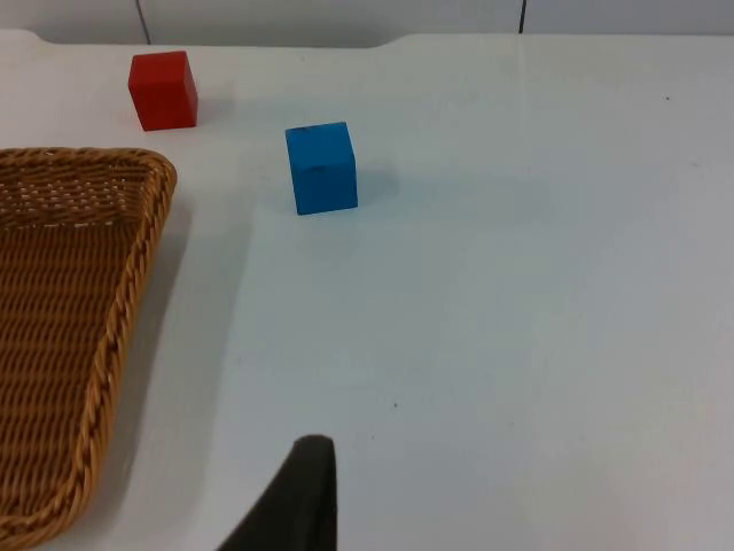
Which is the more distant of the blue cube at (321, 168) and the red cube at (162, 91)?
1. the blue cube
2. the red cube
2
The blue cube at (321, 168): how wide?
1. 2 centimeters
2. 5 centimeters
2
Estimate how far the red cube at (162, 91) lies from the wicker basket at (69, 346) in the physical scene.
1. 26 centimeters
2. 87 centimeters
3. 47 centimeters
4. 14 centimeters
1
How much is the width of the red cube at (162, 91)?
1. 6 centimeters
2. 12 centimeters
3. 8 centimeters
1
